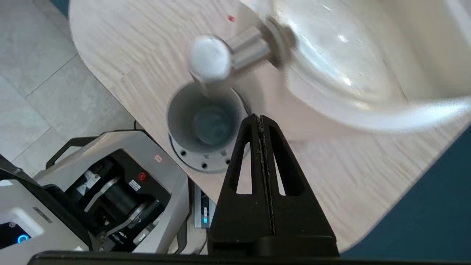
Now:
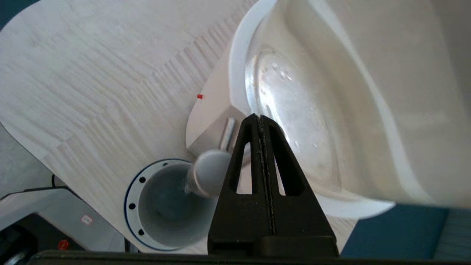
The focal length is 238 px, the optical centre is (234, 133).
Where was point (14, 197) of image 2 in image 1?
[106, 135]
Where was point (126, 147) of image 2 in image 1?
[175, 82]
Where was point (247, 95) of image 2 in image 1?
out of view
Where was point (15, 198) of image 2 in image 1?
[107, 136]
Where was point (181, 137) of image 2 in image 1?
hidden
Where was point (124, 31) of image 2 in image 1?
out of view
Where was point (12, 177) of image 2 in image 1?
[107, 121]
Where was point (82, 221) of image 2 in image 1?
[155, 159]
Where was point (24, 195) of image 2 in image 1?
[113, 134]
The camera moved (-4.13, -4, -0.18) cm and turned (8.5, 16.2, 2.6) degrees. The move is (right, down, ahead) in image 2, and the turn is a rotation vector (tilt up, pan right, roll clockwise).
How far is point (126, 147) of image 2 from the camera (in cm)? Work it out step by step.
Match in image 1: (175, 82)
Lens distortion: small
With the camera's turn undone = (175, 82) rotated by (-8.5, -16.2, -2.6) degrees = (96, 119)
Disparity in x = 96 - 126 = -30 px
Pixels from centre = 96 - 234 = -138 px
Depth = (focal length × move right - pixels from centre × move ahead) / disparity = (238 × (-4.13) - (-138) × (-0.18)) / (-30) = (-982.94 - 24.84) / (-30) = -1007.78 / (-30) = 33.6 cm
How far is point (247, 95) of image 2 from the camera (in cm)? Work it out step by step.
Match in image 1: out of view, so can't triangulate
Depth by eye ≈ 16.3 cm
